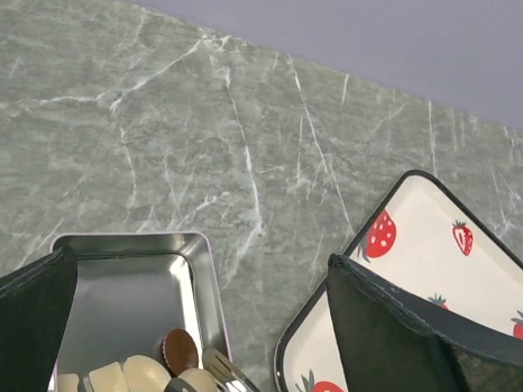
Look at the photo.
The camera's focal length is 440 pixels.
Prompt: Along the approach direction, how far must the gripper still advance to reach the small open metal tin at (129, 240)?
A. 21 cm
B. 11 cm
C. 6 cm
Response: B

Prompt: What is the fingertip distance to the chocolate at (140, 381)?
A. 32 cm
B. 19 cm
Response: B

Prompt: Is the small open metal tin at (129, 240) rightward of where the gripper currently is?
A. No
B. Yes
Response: A

